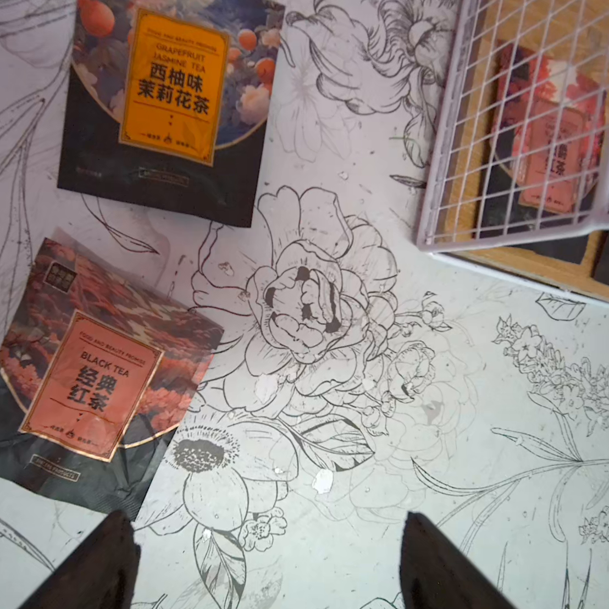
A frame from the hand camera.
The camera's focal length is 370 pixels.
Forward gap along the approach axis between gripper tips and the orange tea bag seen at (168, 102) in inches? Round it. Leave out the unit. 4
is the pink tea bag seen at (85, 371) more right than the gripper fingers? no
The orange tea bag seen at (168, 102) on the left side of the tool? yes
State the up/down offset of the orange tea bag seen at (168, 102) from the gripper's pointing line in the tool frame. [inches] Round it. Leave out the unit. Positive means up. +4
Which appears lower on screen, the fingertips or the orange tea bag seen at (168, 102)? the fingertips
